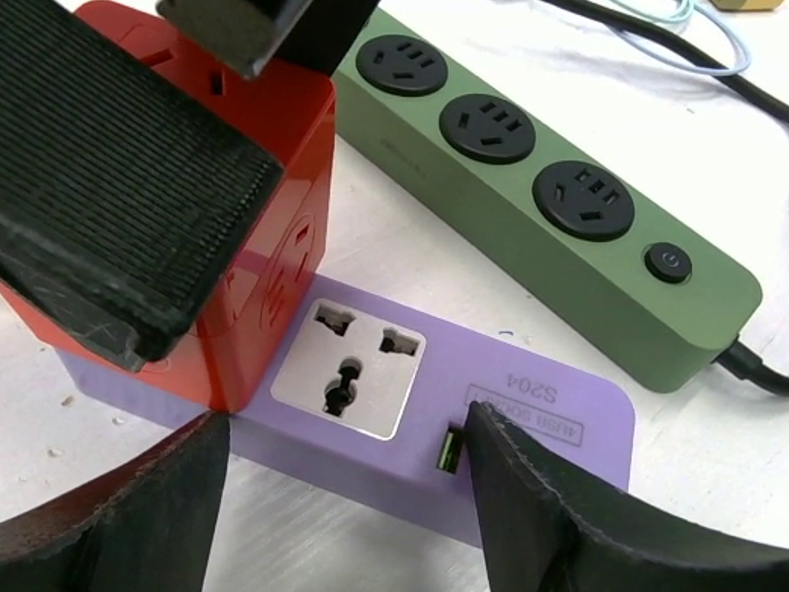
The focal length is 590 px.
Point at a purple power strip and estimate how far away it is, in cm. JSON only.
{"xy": [576, 412], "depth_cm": 15.9}
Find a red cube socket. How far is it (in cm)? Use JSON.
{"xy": [283, 109], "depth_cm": 11.5}
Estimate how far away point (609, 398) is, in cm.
16.2
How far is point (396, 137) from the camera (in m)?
0.223
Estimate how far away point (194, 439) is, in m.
0.120
